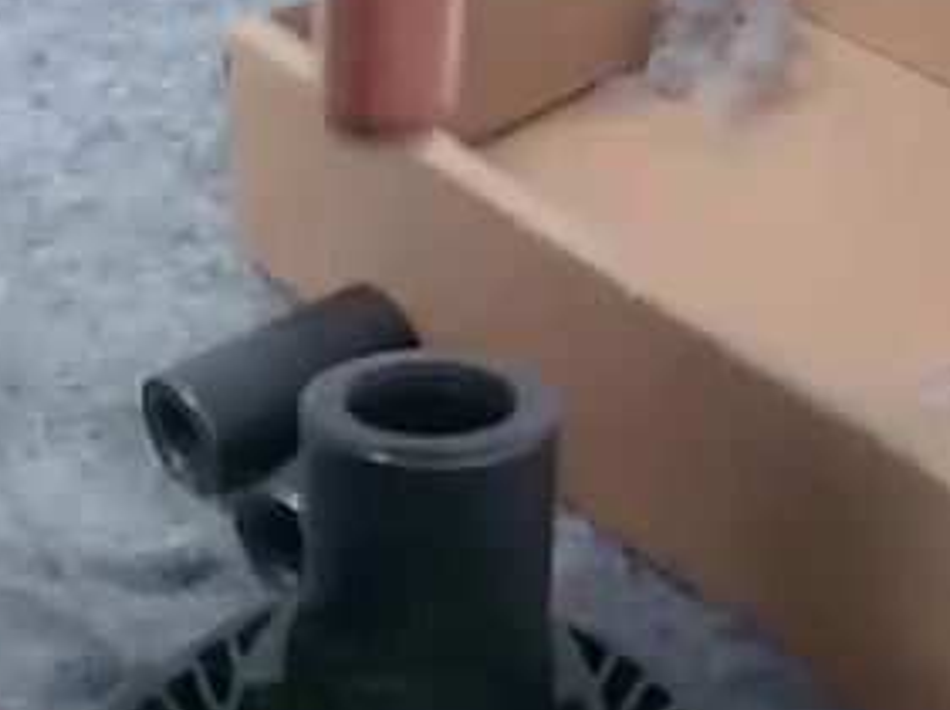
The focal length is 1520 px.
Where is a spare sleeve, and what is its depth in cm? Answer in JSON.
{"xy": [268, 390], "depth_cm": 19.8}
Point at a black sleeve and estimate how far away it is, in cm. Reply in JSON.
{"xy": [417, 518], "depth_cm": 11.2}
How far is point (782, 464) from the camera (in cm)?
17.1
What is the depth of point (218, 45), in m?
0.295
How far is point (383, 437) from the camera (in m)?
0.113
